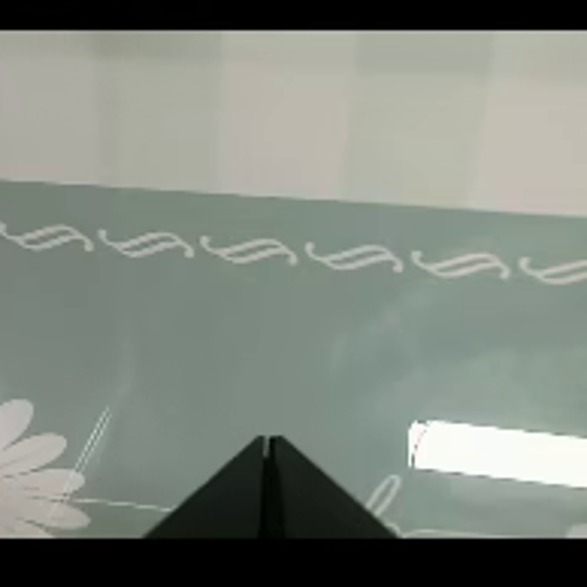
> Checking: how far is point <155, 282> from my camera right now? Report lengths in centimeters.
26.5
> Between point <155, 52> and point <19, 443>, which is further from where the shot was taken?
point <19, 443>
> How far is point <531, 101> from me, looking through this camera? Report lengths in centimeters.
23.3
